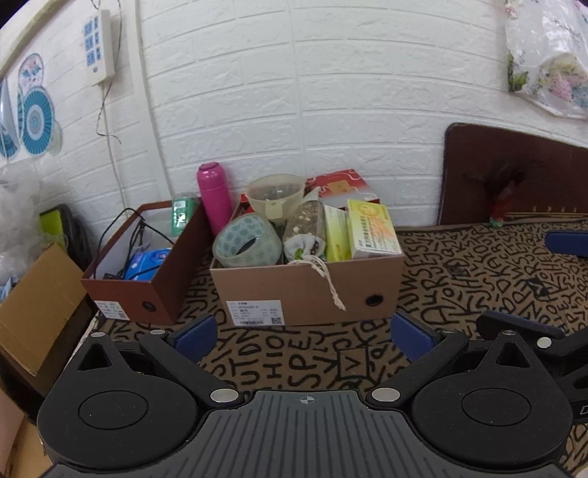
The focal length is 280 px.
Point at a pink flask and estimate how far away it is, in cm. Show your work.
Position in the image: (214, 196)
Opposite edges: (201, 201), (231, 194)
Apparent size = sqrt((231 - 201)^2 + (201 - 194)^2) = 31 px
Actual size: about 6.7 cm
Distance from the camera = focal length * actual size / apparent size = 280 * 6.7 / 31 = 60.5 cm
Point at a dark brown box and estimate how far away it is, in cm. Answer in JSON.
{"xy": [146, 287], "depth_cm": 38.4}
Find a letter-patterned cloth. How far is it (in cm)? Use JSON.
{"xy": [477, 272], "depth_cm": 47.0}
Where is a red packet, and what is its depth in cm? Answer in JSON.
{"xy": [341, 185], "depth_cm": 50.8}
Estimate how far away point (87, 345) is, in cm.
7.0
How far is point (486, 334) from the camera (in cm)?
12.3
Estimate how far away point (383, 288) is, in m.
0.379
